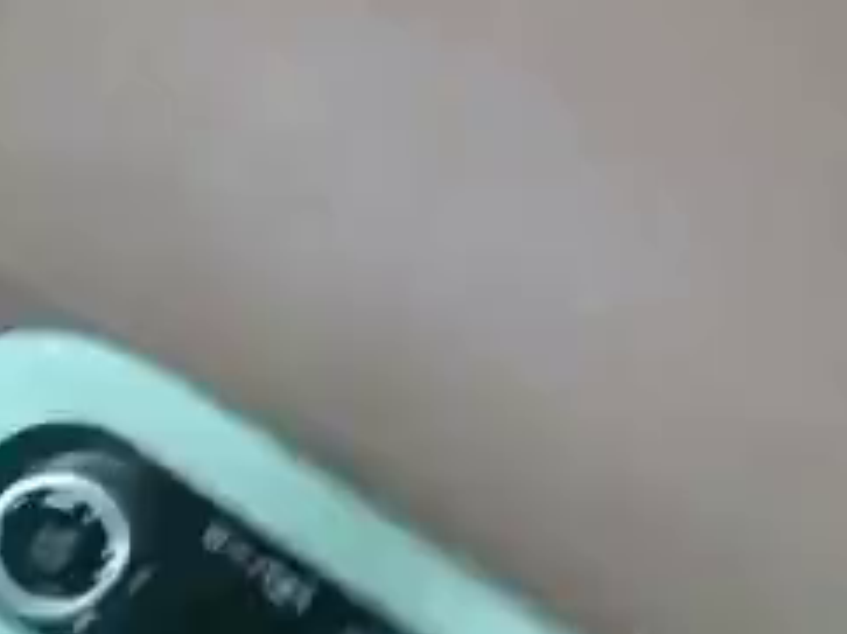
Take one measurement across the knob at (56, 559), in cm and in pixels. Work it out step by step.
Real span ~ 3.3 cm
Edge pixels: (33, 472), (72, 618)
Span in the image = sqrt((72 - 33)**2 + (618 - 472)**2) = 151 px
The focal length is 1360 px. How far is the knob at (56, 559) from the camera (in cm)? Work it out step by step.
Distance = focal length * real span / span in the image = 1360 * 3.3 / 151 = 29.7 cm
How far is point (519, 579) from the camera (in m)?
0.374
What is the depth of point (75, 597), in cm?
29.6
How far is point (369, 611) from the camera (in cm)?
31.7
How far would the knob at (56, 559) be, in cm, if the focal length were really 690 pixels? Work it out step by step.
Distance = focal length * real span / span in the image = 690 * 3.3 / 151 = 15.1 cm
